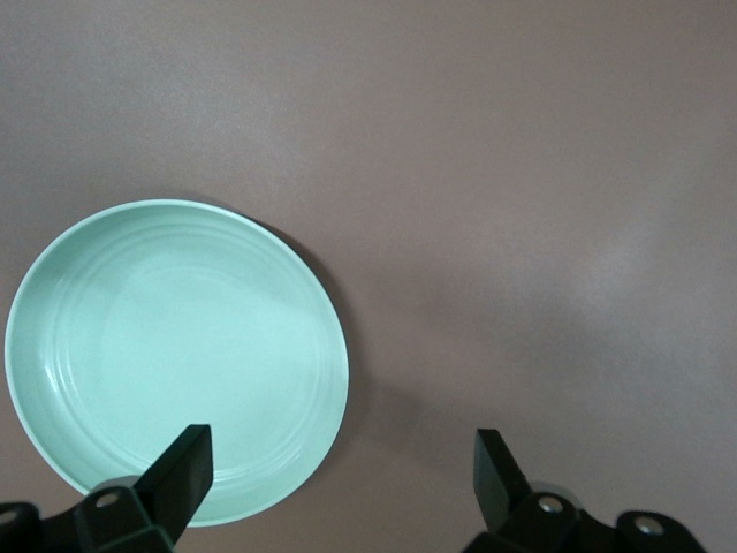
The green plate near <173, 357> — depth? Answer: 28.1 cm.
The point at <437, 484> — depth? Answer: 30.3 cm.
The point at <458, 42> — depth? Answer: 25.8 cm.
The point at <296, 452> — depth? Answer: 28.1 cm.
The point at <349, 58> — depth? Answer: 25.9 cm.
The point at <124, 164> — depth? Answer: 26.6 cm.
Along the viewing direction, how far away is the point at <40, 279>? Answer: 25.4 cm.
